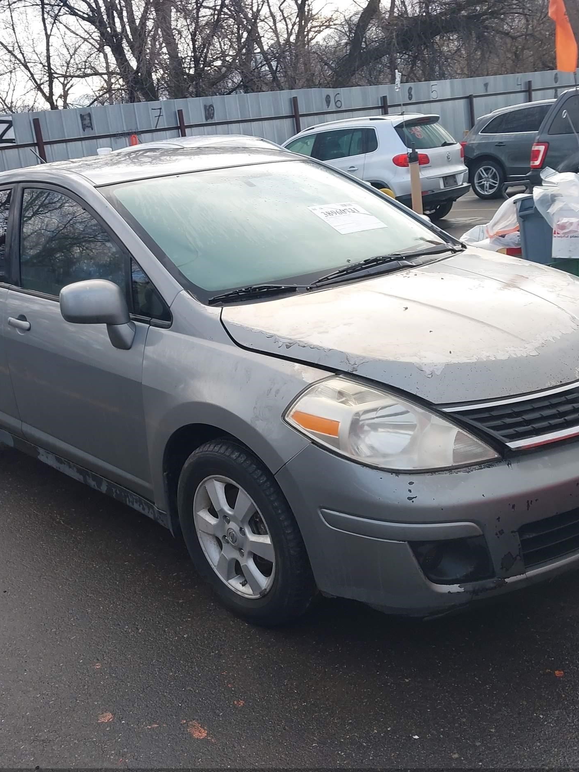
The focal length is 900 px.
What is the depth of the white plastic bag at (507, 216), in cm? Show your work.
Opposite edges: (527, 195), (488, 237)
Actual size ≈ 39.6 cm
Size in the image = √((527 - 488)² + (237 - 195)²) = 57 px
Distance from the camera = focal length · actual size / size in the image = 900 · 39.6 / 57 = 625.3 cm
